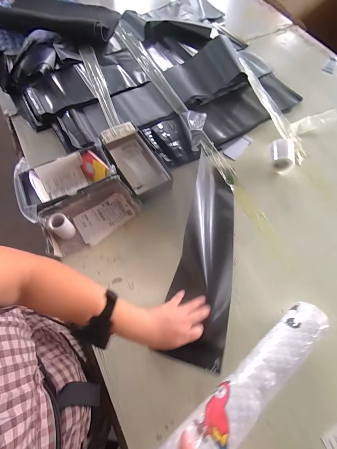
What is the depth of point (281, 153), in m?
0.589
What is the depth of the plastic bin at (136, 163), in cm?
59.5
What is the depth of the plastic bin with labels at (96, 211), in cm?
53.9
